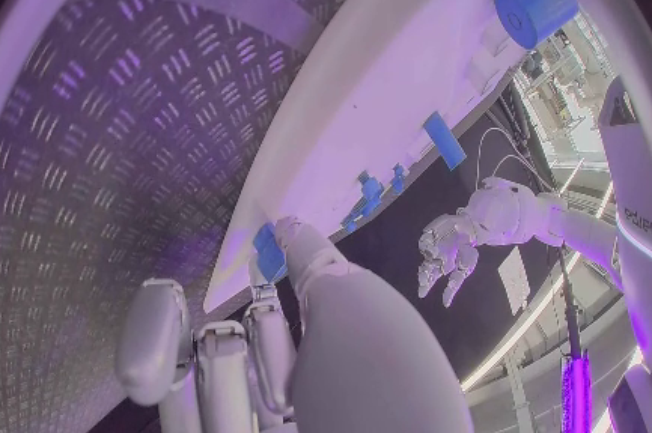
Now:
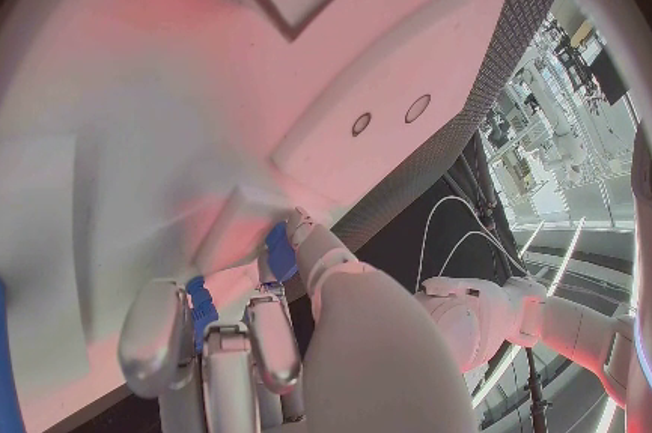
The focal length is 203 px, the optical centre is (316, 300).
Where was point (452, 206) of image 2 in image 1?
[495, 135]
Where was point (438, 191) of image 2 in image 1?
[484, 124]
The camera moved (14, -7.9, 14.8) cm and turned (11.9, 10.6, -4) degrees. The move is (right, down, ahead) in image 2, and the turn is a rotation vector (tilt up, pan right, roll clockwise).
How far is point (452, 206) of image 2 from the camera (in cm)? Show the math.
Same point in image 1: (495, 135)
Lens distortion: too large to triangulate
Depth ~ 55.3 cm
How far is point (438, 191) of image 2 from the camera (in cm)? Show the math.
Same point in image 1: (484, 124)
Lens distortion: too large to triangulate
Depth ~ 55.3 cm
